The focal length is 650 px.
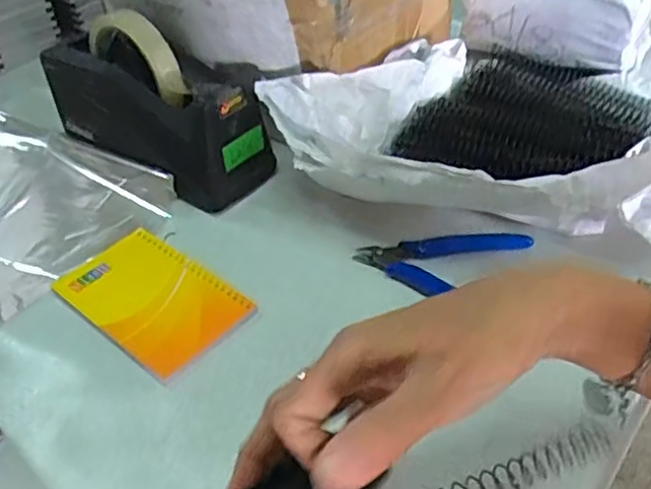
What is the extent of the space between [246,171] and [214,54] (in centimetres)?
10.9

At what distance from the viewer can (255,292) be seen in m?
0.471

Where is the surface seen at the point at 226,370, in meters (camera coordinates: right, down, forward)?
(-0.062, 0.080, 0.411)

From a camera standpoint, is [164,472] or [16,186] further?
[16,186]

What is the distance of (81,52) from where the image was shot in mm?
567

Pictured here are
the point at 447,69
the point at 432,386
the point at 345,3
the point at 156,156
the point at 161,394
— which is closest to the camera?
the point at 432,386

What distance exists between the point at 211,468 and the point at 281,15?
0.323m

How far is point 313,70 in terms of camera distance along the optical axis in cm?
51.3

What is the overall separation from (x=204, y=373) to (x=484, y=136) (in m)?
0.305

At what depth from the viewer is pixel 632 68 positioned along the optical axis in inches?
24.89

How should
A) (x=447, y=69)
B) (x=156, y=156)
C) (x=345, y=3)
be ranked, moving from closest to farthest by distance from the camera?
(x=345, y=3) → (x=156, y=156) → (x=447, y=69)

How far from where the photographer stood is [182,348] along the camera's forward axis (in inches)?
16.61

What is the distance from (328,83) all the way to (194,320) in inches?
8.37

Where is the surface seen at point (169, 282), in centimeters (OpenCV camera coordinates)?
(-11.2, 2.7, 46.7)

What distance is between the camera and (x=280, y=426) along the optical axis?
27.1 centimetres

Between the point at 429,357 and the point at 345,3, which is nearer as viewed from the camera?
the point at 429,357

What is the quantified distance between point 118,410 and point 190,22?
32.8 cm

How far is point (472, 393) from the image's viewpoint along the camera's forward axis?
0.821ft

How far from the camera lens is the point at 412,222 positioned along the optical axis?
49.5 cm

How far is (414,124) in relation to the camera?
0.575 metres

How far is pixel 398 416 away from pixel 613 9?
0.512 meters

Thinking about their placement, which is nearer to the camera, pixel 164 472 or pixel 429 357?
pixel 429 357

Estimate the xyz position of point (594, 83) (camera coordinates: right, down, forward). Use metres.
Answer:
(0.258, -0.154, 0.623)
